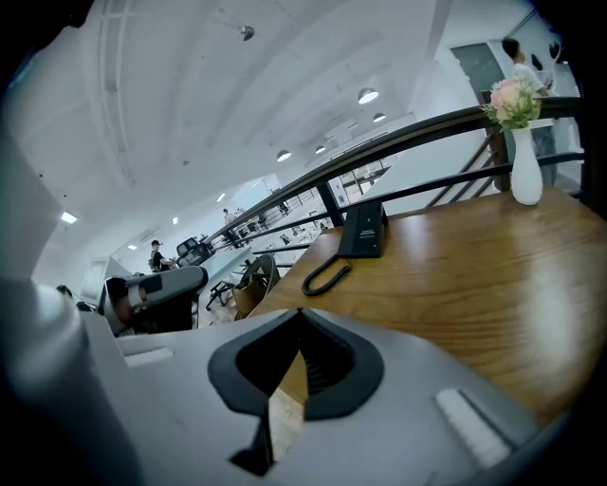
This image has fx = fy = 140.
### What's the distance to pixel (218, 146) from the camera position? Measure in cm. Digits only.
368

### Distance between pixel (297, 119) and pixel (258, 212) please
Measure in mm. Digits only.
5200

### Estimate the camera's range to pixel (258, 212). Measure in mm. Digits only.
1246

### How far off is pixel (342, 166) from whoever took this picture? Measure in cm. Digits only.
69

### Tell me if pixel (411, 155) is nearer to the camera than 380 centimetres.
yes

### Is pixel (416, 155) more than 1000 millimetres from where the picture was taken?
yes

